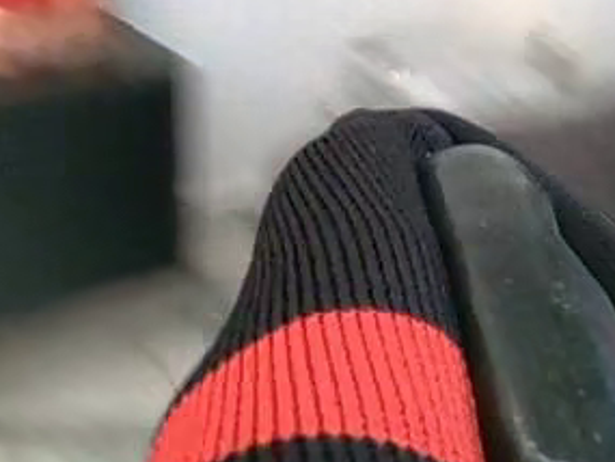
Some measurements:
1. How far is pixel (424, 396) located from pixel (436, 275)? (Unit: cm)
1.1 cm
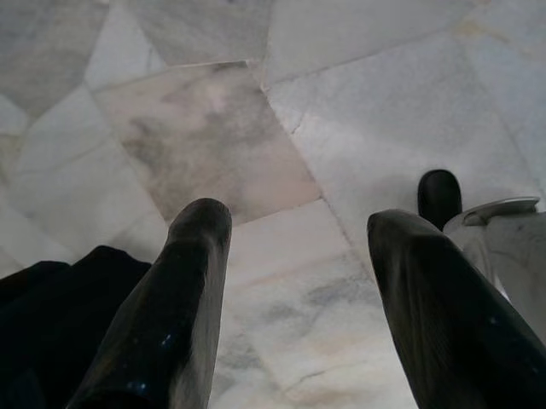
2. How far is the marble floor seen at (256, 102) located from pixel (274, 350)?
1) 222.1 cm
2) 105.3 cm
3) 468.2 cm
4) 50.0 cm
4)
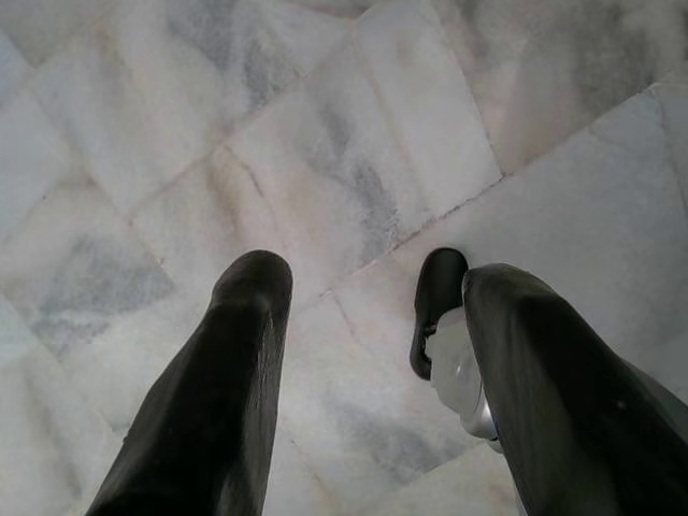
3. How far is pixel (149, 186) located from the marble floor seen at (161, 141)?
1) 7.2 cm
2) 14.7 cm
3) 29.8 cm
1)
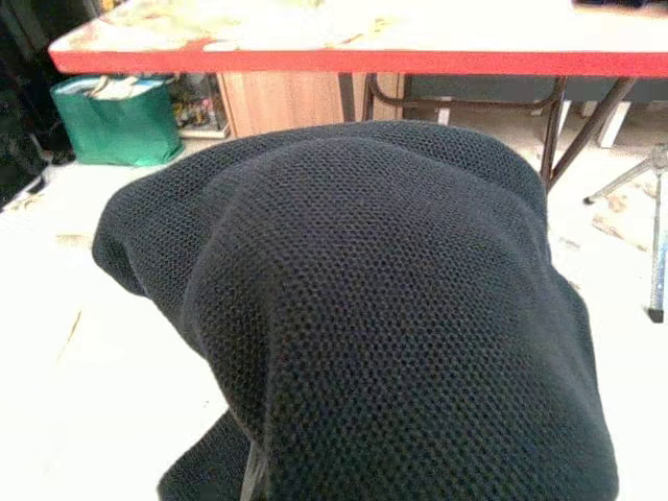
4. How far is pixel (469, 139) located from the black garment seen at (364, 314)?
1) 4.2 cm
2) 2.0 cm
1)
